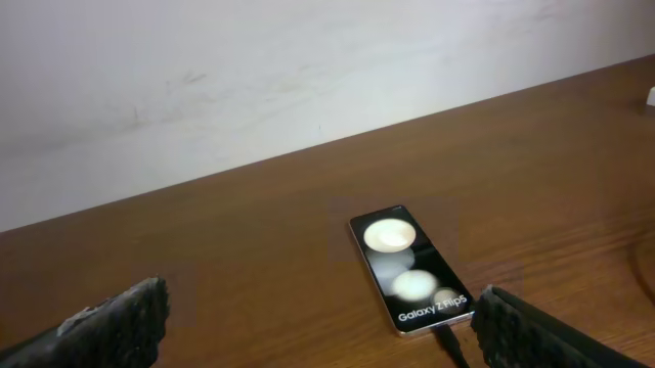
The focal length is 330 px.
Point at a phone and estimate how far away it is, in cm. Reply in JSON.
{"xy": [424, 292], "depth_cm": 29.0}
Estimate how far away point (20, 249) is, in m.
0.51
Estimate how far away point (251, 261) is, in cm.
38.0
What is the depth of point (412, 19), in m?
0.57
